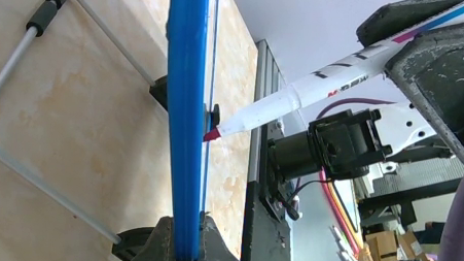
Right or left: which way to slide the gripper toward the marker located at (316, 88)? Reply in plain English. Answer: The lateral correction needed for the marker located at (316, 88) is to the right.
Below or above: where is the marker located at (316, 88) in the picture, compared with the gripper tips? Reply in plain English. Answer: The marker located at (316, 88) appears above the gripper tips in the picture.
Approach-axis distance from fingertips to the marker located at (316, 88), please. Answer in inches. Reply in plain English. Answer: In the pointing direction, the distance still to close between the jaws and the marker located at (316, 88) is 1.1 inches.
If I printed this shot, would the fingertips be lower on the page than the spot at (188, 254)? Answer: No.
